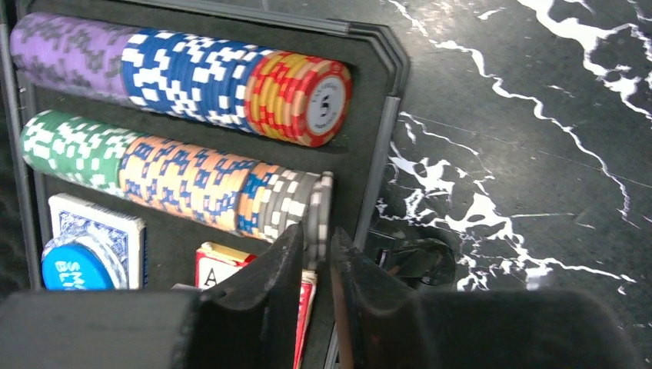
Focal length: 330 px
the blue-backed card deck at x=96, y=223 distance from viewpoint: 196 millimeters.
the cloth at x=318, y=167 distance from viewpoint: No cloth in view.
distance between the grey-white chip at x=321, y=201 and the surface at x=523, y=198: 119 millimeters.
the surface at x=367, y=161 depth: 148 millimeters.
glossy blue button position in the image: x=73, y=265
